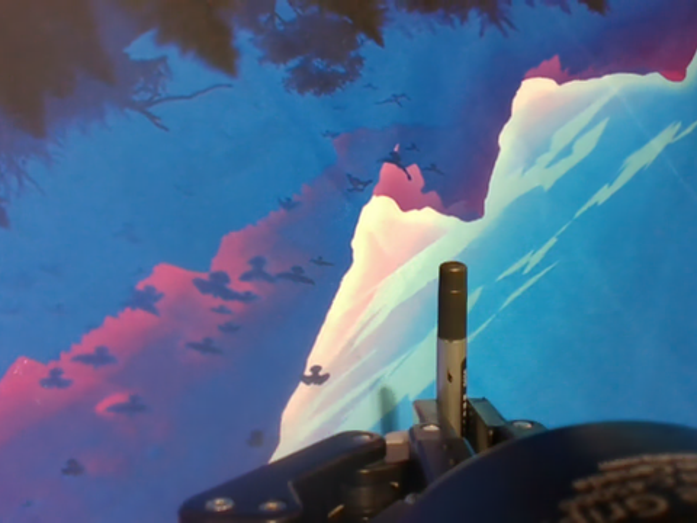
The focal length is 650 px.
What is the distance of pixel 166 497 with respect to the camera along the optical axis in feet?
0.99

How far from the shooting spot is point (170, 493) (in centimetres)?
30.2

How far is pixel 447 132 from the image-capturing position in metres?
0.41

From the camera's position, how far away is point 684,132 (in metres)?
0.47

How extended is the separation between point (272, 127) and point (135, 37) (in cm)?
8.8

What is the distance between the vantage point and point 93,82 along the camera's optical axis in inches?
13.72

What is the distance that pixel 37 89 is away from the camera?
338 mm

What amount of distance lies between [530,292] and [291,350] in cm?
15.2

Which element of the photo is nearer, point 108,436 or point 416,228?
point 108,436

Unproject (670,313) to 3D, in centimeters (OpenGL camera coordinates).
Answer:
(20.6, -3.3, -42.3)

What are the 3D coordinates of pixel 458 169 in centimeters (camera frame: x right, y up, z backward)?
(6.7, 5.7, -40.4)

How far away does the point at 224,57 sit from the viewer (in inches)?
14.84

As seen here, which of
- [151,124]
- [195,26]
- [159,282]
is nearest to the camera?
[159,282]

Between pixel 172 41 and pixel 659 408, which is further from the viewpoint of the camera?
pixel 659 408

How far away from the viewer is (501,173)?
1.354 ft

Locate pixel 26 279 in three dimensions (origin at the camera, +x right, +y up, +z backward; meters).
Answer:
(-0.152, -0.009, -0.310)

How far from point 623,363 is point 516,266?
0.09m

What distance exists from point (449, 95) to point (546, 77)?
3.10 inches

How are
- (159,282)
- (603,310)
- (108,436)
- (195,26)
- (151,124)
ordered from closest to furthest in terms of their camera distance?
(108,436) → (159,282) → (151,124) → (195,26) → (603,310)

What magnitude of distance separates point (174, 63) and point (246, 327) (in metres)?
0.15

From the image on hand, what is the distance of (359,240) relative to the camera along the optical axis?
0.37m

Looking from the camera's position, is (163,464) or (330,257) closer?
(163,464)

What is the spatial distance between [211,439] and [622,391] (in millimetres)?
243
